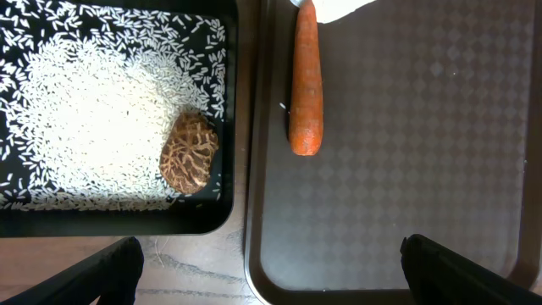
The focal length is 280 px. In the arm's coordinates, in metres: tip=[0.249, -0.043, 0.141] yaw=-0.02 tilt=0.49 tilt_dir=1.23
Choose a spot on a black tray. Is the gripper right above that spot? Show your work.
Black tray: pixel (195, 216)
Where the gripper would land: (243, 192)
Error right in the image ≈ -0.041 m
Error up in the image ≈ -0.020 m
Image right, in the arm's axes = (cos(yaw), sin(yaw)) = (cos(-0.02), sin(-0.02)) = (1.000, -0.020)
Image up, in the arm's axes = (-sin(yaw), cos(yaw)) = (0.020, 1.000)
Move = error right × image right + error up × image up = -0.041 × (1.000, -0.020) + (-0.020) × (0.020, 1.000) = (-0.041, -0.019) m
New position = tip + move = (0.249, -0.043) + (-0.041, -0.019) = (0.208, -0.062) m
Length of the move = √((-0.041)² + (-0.019)²) = 0.045 m
Lined up (within 0.02 m)? 0.045 ≥ 0.02, so no
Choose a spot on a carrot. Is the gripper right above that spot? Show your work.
Carrot: pixel (307, 104)
Where the gripper would land: (243, 192)
Error right in the image ≈ 0.050 m
Error up in the image ≈ 0.074 m
Image right, in the arm's axes = (cos(yaw), sin(yaw)) = (cos(-0.02), sin(-0.02)) = (1.000, -0.020)
Image up, in the arm's axes = (-sin(yaw), cos(yaw)) = (0.020, 1.000)
Move = error right × image right + error up × image up = 0.050 × (1.000, -0.020) + 0.074 × (0.020, 1.000) = (0.051, 0.073) m
New position = tip + move = (0.249, -0.043) + (0.051, 0.073) = (0.300, 0.030) m
Length of the move = √(0.051² + 0.073²) = 0.089 m
Lined up (within 0.02 m)? 0.089 ≥ 0.02, so no
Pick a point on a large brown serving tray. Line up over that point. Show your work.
Large brown serving tray: pixel (424, 168)
Where the gripper would land: (243, 192)
Error right in the image ≈ 0.177 m
Error up in the image ≈ 0.022 m
Image right, in the arm's axes = (cos(yaw), sin(yaw)) = (cos(-0.02), sin(-0.02)) = (1.000, -0.020)
Image up, in the arm's axes = (-sin(yaw), cos(yaw)) = (0.020, 1.000)
Move = error right × image right + error up × image up = 0.177 × (1.000, -0.020) + 0.022 × (0.020, 1.000) = (0.177, 0.018) m
New position = tip + move = (0.249, -0.043) + (0.177, 0.018) = (0.426, -0.025) m
Length of the move = √(0.177² + 0.018²) = 0.178 m
Lined up already (within 0.02 m)? 0.178 ≥ 0.02, so no
